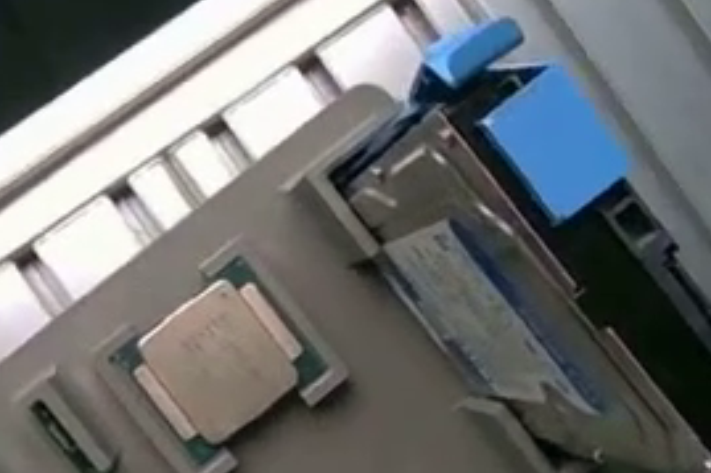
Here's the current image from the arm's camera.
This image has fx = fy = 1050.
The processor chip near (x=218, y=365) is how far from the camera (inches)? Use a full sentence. The processor chip near (x=218, y=365) lies at roughly 13.2 inches from the camera.
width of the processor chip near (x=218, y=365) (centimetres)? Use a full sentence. A grasp on the processor chip near (x=218, y=365) requires a jaw opening of about 4.8 centimetres.
